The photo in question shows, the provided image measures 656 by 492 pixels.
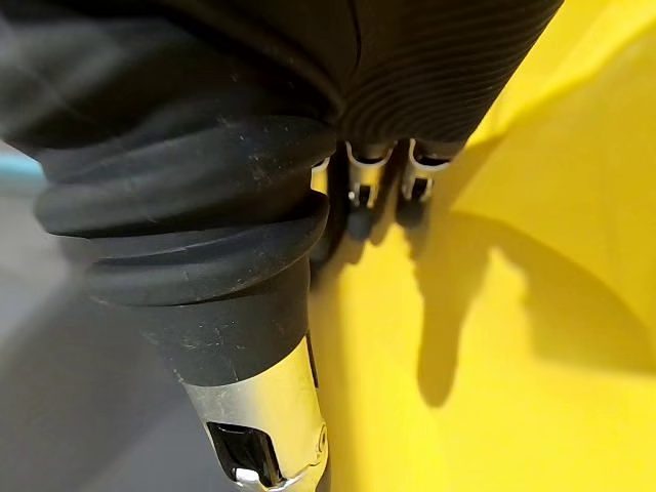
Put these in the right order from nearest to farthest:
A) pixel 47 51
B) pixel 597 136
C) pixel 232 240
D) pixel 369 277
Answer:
pixel 47 51, pixel 232 240, pixel 597 136, pixel 369 277

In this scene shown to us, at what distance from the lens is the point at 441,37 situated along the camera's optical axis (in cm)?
6.7

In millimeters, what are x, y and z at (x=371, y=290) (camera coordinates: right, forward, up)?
(25, 149, -16)

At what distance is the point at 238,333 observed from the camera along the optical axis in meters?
0.07

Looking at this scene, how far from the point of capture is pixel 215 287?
2.57 inches

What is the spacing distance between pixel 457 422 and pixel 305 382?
73 mm

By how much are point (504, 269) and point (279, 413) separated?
0.11 meters

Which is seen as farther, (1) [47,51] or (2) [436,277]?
(2) [436,277]

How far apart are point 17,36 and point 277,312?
0.07 metres

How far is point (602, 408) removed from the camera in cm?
10.2

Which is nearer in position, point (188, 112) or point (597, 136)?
point (188, 112)

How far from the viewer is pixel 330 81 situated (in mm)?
67

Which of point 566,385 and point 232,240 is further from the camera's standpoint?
point 566,385

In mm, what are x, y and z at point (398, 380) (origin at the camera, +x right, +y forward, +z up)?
(33, 128, -51)

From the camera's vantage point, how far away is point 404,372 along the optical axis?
0.424ft

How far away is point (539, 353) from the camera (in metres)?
0.12

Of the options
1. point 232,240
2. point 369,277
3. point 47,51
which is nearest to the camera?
point 47,51

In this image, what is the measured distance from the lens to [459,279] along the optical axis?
132mm

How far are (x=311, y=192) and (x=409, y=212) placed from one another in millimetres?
85

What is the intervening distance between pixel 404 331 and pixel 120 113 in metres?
0.12

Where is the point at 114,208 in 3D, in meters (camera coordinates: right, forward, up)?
(-0.037, 0.055, 0.009)

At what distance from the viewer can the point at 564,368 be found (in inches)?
4.50

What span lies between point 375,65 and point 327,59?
0.02 meters
